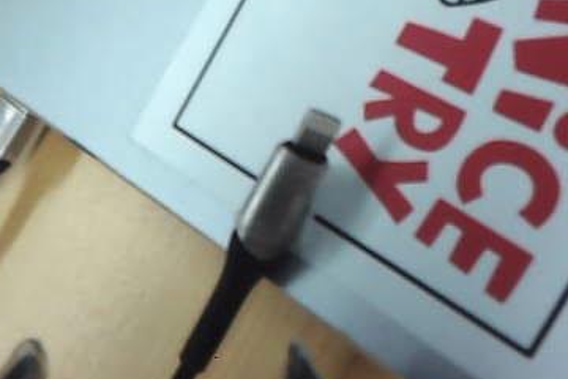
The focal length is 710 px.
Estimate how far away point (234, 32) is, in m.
0.145
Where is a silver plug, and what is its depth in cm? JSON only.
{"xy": [272, 217], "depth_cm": 11.8}
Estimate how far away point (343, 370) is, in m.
0.136
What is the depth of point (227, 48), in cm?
14.4
